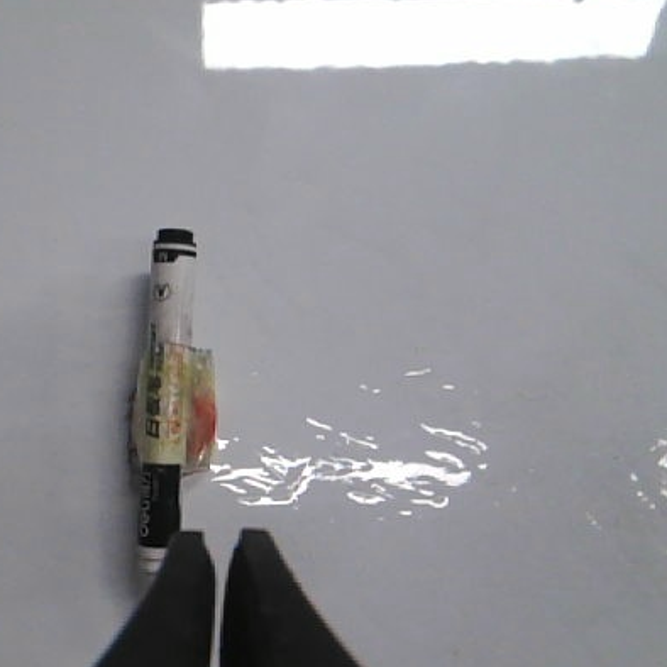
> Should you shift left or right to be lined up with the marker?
Left, that's it.
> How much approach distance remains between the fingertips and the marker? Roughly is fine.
Close to 0.16 m.
